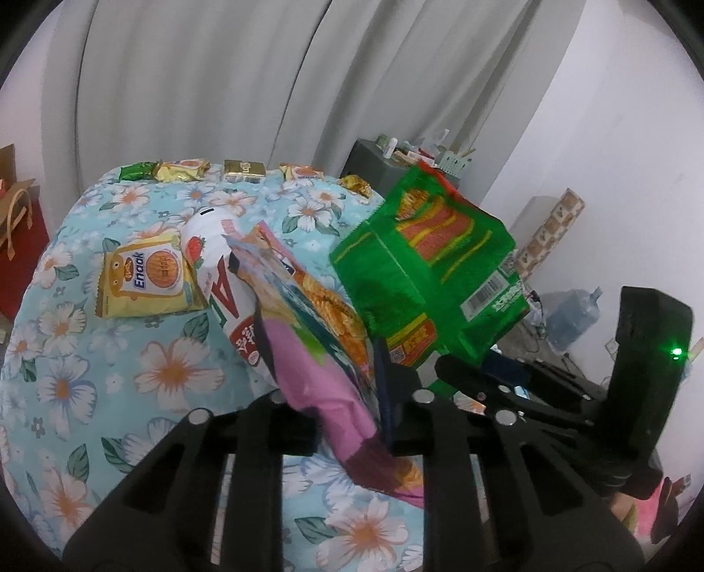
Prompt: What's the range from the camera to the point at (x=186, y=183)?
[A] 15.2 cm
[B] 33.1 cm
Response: B

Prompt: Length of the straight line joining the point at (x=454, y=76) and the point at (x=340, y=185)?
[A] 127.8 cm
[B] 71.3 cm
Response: A

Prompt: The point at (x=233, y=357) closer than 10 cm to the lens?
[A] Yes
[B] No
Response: B

